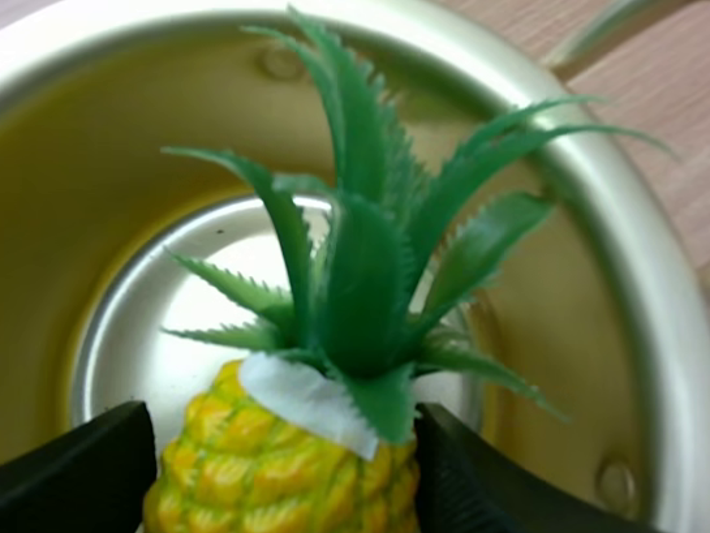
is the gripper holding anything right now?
Yes, it looks to be holding a fake pineapple between its black fingers.
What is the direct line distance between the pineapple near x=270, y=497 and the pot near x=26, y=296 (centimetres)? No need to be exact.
10 cm
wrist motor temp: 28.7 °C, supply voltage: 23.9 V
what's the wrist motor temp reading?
The wrist motor temp is 28.7 °C.
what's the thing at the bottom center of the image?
a toy pineapple
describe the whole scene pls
A yellow plastic-looking pineapple with green leaves is in front of the camera, between two black gripper fingers. Behind it is a shiny gold-toned metal pot with a silvery circle at the bottom and a handle at the upper right. The pot is on a surface that looks like light wood.
